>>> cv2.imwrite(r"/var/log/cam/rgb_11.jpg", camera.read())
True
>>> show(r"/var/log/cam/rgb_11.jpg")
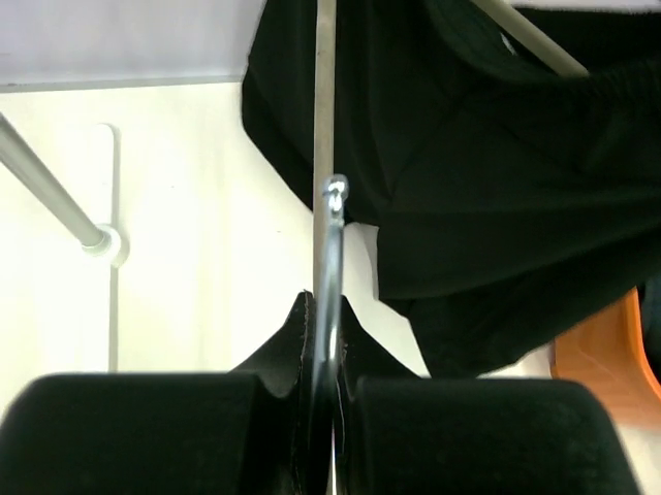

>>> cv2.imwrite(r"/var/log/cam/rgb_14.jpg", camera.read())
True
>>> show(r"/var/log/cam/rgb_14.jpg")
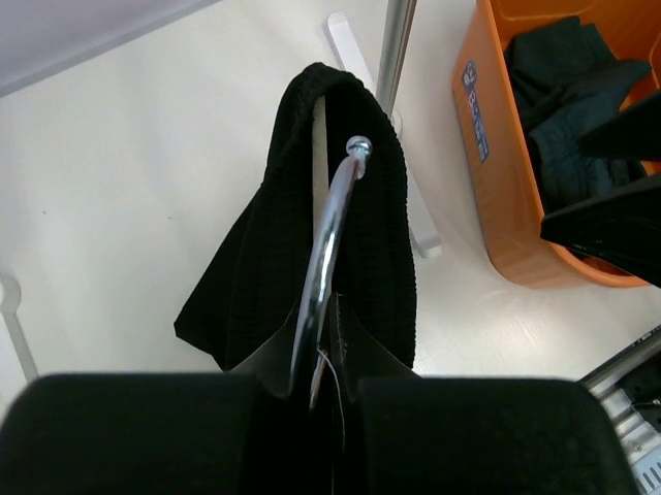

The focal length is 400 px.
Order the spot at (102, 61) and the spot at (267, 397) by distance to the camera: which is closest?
The spot at (267, 397).
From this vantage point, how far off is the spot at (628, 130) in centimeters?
21.8 centimetres.
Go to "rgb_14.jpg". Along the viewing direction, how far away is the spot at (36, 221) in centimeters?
50.5 centimetres.
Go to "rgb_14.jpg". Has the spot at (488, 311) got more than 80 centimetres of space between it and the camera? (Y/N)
N.
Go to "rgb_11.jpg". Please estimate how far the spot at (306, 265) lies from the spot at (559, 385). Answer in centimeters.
51.0 centimetres.
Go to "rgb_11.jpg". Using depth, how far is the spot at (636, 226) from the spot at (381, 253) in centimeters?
29.6 centimetres.
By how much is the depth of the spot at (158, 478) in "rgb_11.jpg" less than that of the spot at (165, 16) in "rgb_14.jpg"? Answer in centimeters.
55.6 centimetres.
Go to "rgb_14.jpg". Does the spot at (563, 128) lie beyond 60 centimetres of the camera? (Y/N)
N.
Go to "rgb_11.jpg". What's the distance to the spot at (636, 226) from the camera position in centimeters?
25.1 centimetres.
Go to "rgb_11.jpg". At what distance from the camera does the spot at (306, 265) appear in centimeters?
54.1 centimetres.
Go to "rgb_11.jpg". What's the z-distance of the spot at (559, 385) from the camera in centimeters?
3.4 centimetres.
